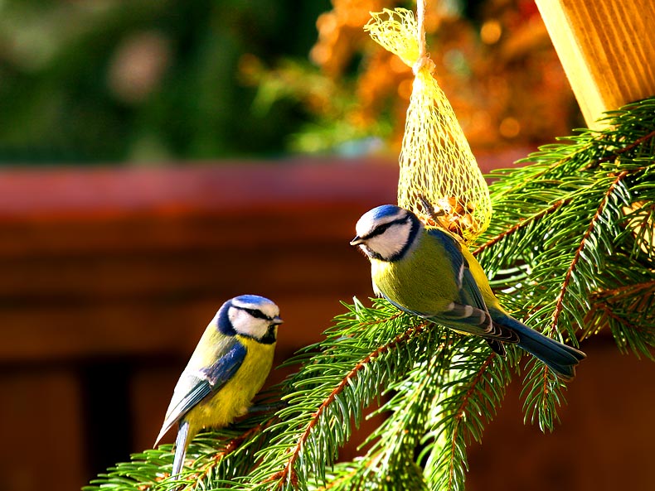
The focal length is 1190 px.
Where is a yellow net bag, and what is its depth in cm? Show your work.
Location: (432, 139)
Opposite edges: (390, 10), (467, 240)
Apparent size = √((467 - 390)² + (240 - 10)²) = 243 px
Actual size ≈ 11.1 cm
Distance = focal length · actual size / apparent size = 1190 · 11.1 / 243 = 54.4 cm
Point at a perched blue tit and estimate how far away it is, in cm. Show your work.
Location: (446, 284)
Opposite edges: (358, 221), (574, 375)
Apparent size = √((574 - 358)² + (375 - 221)²) = 265 px
Actual size ≈ 11.5 cm
Distance = focal length · actual size / apparent size = 1190 · 11.5 / 265 = 51.6 cm
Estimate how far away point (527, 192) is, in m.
0.529
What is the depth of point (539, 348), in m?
0.478
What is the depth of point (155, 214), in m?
0.747
